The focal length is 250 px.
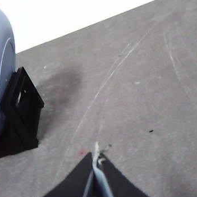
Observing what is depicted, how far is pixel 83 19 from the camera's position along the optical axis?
2.448 ft

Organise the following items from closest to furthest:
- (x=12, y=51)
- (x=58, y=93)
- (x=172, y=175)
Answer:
(x=172, y=175), (x=12, y=51), (x=58, y=93)

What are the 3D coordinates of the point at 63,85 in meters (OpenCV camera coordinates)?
(-0.068, -0.025, 0.487)

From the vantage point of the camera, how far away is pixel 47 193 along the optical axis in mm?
86

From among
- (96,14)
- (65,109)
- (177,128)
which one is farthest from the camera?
(96,14)

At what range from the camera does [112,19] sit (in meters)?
0.72

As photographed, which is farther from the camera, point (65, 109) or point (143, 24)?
point (143, 24)

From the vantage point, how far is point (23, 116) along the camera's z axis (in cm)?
34.8

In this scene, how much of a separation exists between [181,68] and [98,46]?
24.4 centimetres

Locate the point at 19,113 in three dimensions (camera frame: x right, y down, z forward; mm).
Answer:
(-106, 20, 337)

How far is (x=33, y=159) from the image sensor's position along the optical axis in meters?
0.34

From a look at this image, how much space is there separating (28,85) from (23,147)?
10.4 centimetres

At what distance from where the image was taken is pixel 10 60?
0.36 metres

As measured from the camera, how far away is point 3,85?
0.32 metres

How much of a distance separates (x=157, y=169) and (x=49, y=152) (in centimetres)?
15.0

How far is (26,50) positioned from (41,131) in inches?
17.15

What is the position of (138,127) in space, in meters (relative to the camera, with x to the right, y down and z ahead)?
(0.051, 0.036, 0.319)

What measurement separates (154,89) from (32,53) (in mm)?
450

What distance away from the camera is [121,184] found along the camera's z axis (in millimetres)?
93

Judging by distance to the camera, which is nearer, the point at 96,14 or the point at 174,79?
the point at 174,79

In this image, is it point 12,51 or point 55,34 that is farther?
point 55,34

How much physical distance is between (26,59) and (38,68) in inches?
4.33

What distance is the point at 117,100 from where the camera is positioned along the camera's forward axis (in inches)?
15.04
